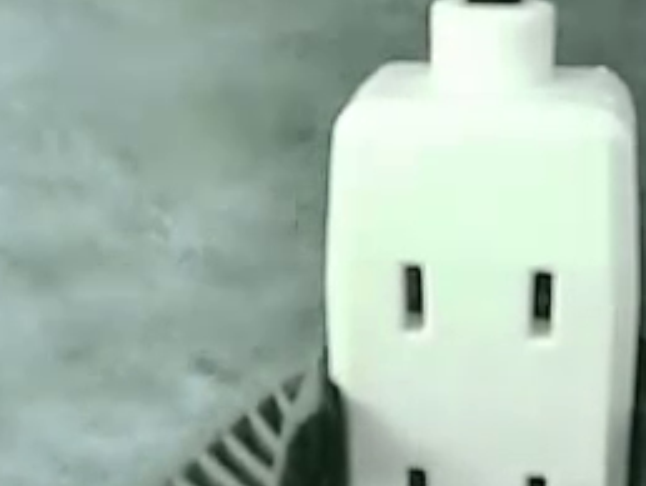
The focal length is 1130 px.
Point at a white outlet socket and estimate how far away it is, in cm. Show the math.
Location: (481, 289)
Endpoints: (326, 284), (637, 284)
Size in the image = 637 - 326 = 311 px
Physical size ≈ 3.0 cm
Distance = focal length · physical size / size in the image = 1130 · 3.0 / 311 = 10.9 cm
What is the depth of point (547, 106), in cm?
10.4
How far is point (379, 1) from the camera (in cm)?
12.1
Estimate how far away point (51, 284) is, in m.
0.128
